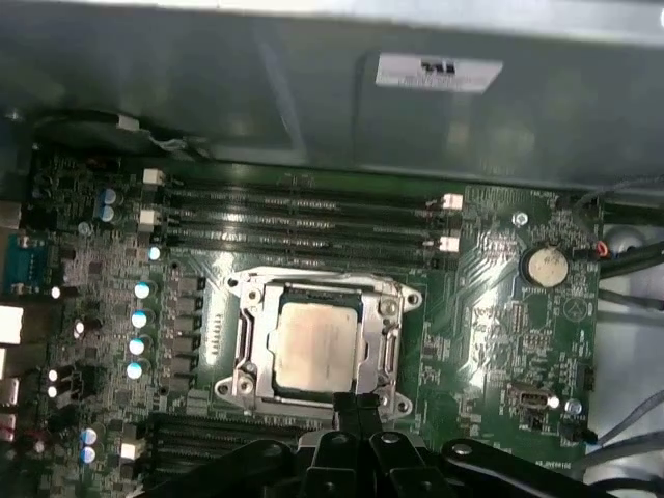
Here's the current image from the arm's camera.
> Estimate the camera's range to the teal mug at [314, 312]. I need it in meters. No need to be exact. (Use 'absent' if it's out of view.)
absent
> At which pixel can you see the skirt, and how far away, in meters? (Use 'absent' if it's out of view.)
absent
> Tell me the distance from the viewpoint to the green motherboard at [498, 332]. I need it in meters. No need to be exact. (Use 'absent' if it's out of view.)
0.21 m
